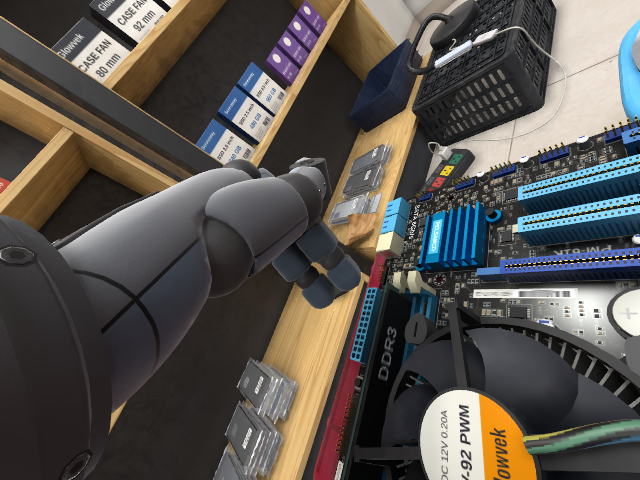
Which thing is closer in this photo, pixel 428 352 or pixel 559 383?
pixel 559 383

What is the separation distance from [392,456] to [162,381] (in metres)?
0.877

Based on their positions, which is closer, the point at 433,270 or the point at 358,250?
the point at 433,270

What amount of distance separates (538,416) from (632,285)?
71 mm

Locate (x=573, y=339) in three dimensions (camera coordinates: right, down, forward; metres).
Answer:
(0.081, 0.032, 0.086)

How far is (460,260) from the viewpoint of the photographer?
0.162m

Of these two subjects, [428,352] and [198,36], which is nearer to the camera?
[428,352]

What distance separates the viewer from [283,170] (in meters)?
1.032

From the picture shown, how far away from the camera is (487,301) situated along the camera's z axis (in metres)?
0.144

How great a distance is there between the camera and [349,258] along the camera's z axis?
14.7cm

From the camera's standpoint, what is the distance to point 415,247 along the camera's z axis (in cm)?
20.3

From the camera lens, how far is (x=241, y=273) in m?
0.073

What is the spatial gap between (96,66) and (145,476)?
3.414ft

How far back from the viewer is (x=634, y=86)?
346mm

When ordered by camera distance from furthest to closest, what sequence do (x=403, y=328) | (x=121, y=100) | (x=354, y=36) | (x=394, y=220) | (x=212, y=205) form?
(x=354, y=36) > (x=121, y=100) > (x=394, y=220) > (x=403, y=328) > (x=212, y=205)

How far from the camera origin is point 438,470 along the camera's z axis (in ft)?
0.263

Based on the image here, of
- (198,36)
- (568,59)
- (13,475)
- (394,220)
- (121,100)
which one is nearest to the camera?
(13,475)

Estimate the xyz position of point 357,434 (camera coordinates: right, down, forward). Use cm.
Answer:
(1.8, 9.5, 13.1)

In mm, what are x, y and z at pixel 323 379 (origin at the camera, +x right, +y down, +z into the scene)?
(9, 342, 654)

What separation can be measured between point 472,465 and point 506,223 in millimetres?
129

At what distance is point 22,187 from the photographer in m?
0.488

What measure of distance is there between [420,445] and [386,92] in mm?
1104

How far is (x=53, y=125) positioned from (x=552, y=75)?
4.049 ft
